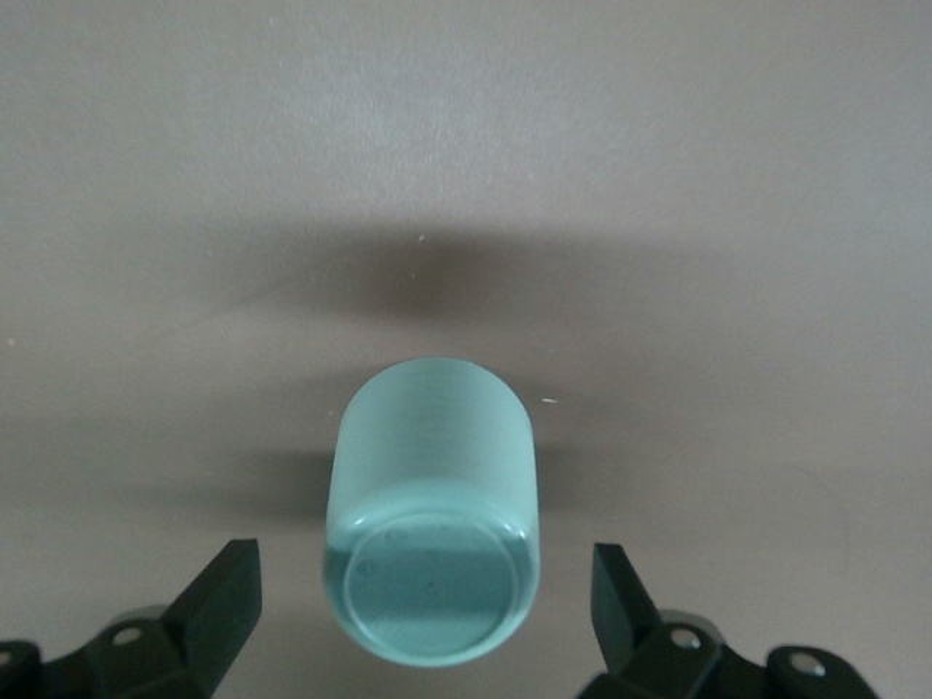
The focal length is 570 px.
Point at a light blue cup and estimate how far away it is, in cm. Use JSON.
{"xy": [431, 567], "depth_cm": 13.8}
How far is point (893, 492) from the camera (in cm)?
23.4
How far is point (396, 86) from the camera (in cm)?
18.5
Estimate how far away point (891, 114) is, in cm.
19.4
